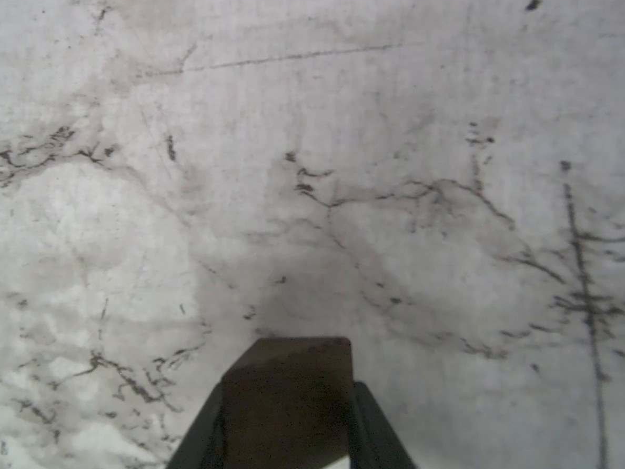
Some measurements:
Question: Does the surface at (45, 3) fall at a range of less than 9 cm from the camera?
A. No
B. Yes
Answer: A

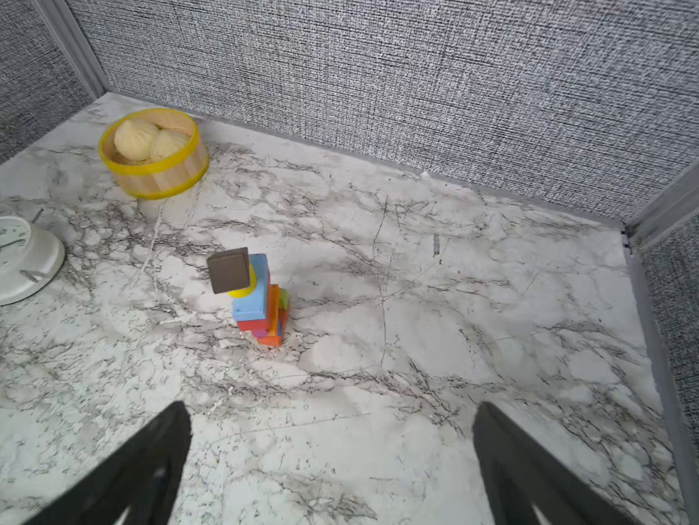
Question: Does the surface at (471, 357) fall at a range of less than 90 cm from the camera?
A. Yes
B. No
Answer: A

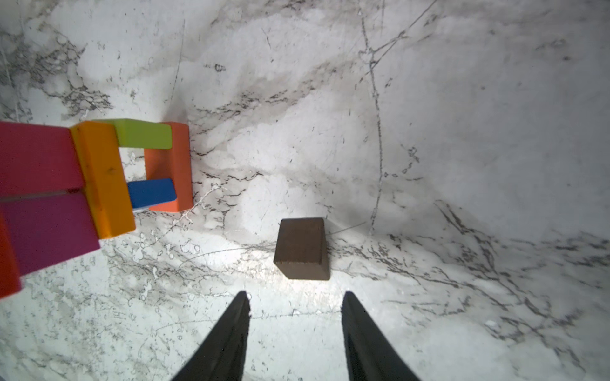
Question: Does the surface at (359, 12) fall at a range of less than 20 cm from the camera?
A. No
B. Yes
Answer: B

